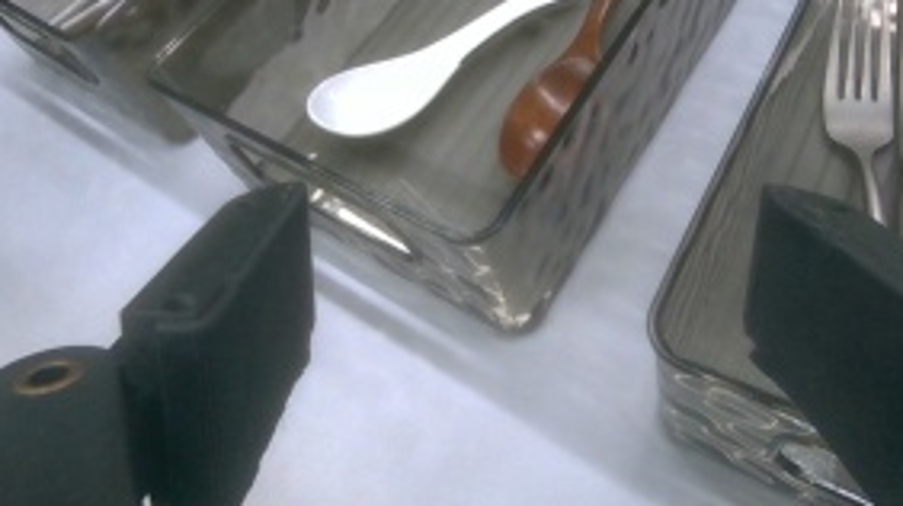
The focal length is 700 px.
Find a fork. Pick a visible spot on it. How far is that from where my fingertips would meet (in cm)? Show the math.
Where the fingertips would meet: at (521, 220), depth ≈ 11.2 cm
Fork: at (856, 91), depth ≈ 26.6 cm
Ahead = object depth − fingertip depth = 26.6 − 11.2 = 15.4 cm
Right of the fingertips ≈ 14.1 cm
Down from the fingertips ≈ -4.0 cm
Straight-line distance = √(ahead² + right² + down²) = √(15.4² + 14.1² + (-4.0)²) = 21.3 cm
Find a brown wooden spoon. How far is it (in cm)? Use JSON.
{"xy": [549, 91], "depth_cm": 27.6}
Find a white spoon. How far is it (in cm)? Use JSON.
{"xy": [369, 97], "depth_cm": 29.7}
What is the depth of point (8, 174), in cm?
35.5
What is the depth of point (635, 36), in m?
0.217
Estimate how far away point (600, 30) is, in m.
0.297
